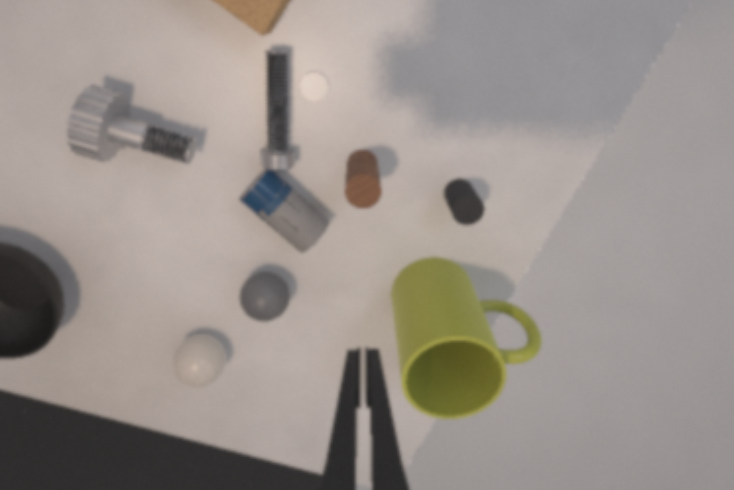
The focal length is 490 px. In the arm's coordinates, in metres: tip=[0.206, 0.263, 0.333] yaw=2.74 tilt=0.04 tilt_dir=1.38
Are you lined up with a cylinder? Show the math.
Cylinder: at (363, 180)
Spot straight below the gripper: (358, 133)
Offset right in the picture ≈ 0.003 m
Offset up in the picture ≈ -0.016 m
Picture right, in the arm's axes = (cos(yaw), sin(yaw)) = (cos(2.74), sin(2.74)) = (-0.920, 0.391)
Picture up, in the arm's axes = (-sin(yaw), cos(yaw)) = (-0.391, -0.920)
Move = offset right × picture right + offset up × picture up = 0.003 × (-0.920, 0.391) + (-0.016) × (-0.391, -0.920) = (0.003, 0.016) m
Goal = tip + move = (0.206, 0.263) + (0.003, 0.016) = (0.209, 0.279) m
Length of the move = √(0.003² + 0.016²) = 0.016 m
Lined up (within 0.02 m)? 0.016 < 0.02, so yes
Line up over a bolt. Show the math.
Bolt: at (276, 115)
Spot straight below the gripper: (358, 133)
Offset right in the picture ≈ -0.056 m
Offset up in the picture ≈ 0.017 m
Picture right, in the arm's axes = (cos(yaw), sin(yaw)) = (cos(2.74), sin(2.74)) = (-0.920, 0.391)
Picture up, in the arm's axes = (-sin(yaw), cos(yaw)) = (-0.391, -0.920)
Move = offset right × picture right + offset up × picture up = -0.056 × (-0.920, 0.391) + 0.017 × (-0.391, -0.920) = (0.045, -0.038) m
Goal = tip + move = (0.206, 0.263) + (0.045, -0.038) = (0.251, 0.225) m
Length of the move = √(0.045² + (-0.038)²) = 0.059 m
Already lined up (within 0.02 m)? 0.059 ≥ 0.02, so no
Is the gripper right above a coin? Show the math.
Coin: at (313, 85)
Spot straight below the gripper: (358, 133)
Offset right in the picture ≈ -0.031 m
Offset up in the picture ≈ 0.035 m
Picture right, in the arm's axes = (cos(yaw), sin(yaw)) = (cos(2.74), sin(2.74)) = (-0.920, 0.391)
Picture up, in the arm's axes = (-sin(yaw), cos(yaw)) = (-0.391, -0.920)
Move = offset right × picture right + offset up × picture up = -0.031 × (-0.920, 0.391) + 0.035 × (-0.391, -0.920) = (0.015, -0.044) m
Goal = tip + move = (0.206, 0.263) + (0.015, -0.044) = (0.221, 0.219) m
Length of the move = √(0.015² + (-0.044)²) = 0.046 m
Lined up (within 0.02 m)? 0.046 ≥ 0.02, so no
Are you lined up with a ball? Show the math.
Ball: at (264, 296)
Spot straight below the gripper: (358, 133)
Offset right in the picture ≈ -0.071 m
Offset up in the picture ≈ -0.116 m
Picture right, in the arm's axes = (cos(yaw), sin(yaw)) = (cos(2.74), sin(2.74)) = (-0.920, 0.391)
Picture up, in the arm's axes = (-sin(yaw), cos(yaw)) = (-0.391, -0.920)
Move = offset right × picture right + offset up × picture up = -0.071 × (-0.920, 0.391) + (-0.116) × (-0.391, -0.920) = (0.111, 0.079) m
Goal = tip + move = (0.206, 0.263) + (0.111, 0.079) = (0.317, 0.342) m
Length of the move = √(0.111² + 0.079²) = 0.136 m
Lined up (within 0.02 m)? 0.136 ≥ 0.02, so no
